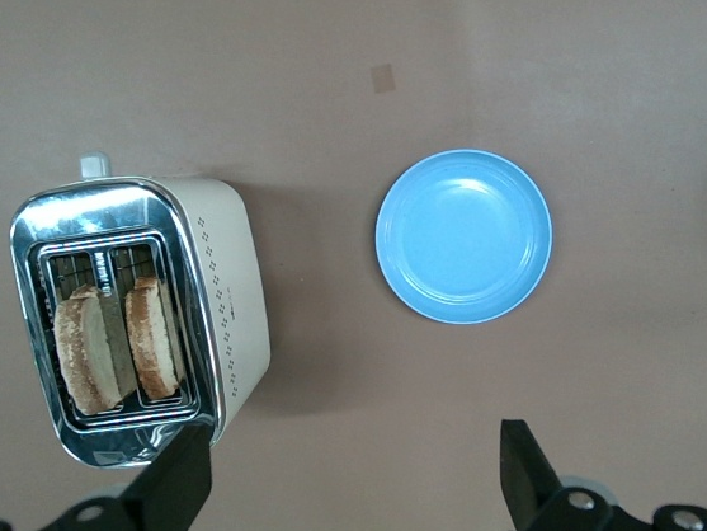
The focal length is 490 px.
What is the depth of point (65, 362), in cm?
36.8
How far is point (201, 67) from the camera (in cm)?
56.0
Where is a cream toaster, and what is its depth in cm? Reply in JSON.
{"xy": [227, 300], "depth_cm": 45.9}
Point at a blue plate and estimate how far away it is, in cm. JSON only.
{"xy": [465, 235], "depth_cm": 57.0}
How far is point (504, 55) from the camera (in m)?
0.552
